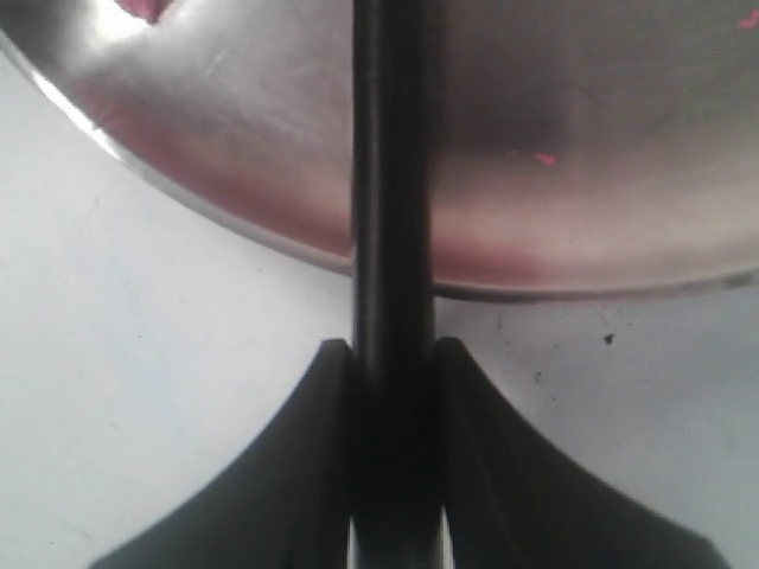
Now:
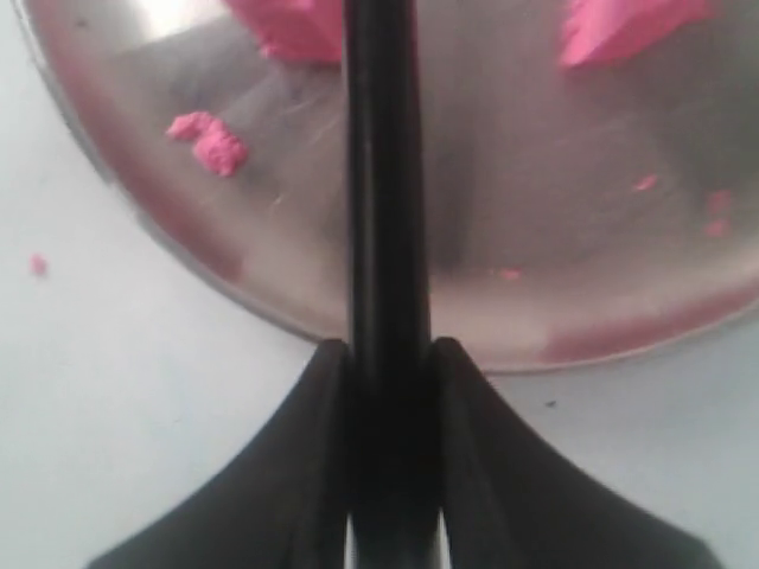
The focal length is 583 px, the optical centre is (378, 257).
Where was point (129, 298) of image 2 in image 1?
[88, 175]
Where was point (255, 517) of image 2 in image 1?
on the gripper
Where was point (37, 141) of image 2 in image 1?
out of view
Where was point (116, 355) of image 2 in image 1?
[78, 244]
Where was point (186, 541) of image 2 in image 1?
on the gripper
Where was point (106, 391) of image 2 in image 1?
[69, 287]
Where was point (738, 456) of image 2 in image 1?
out of view
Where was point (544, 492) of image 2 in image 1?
on the gripper
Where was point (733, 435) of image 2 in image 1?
out of view
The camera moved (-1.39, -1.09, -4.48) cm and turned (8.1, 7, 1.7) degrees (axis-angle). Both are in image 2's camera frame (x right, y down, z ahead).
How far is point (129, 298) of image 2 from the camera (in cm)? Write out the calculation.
Same point in image 1: (88, 175)
Lens distortion: small
Without the rotation = (88, 175) rotated by (-8.1, -7, -1.7) degrees = (-5, 265)
Shift in x = -5 - 129 = -134 px
Pixels from centre = -5 - 378 = -383 px
Depth = (focal length · move right - pixels from centre · move ahead) / shift = (583 · (-1.39) - (-383) · (-4.48)) / (-134) = (-810.37 - 1715.84) / (-134) = -2526.21 / (-134) = 18.9 cm
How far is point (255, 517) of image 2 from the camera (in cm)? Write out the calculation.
Same point in image 1: it moves with the camera, so can't triangulate
Depth by eye ≈ 6.6 cm
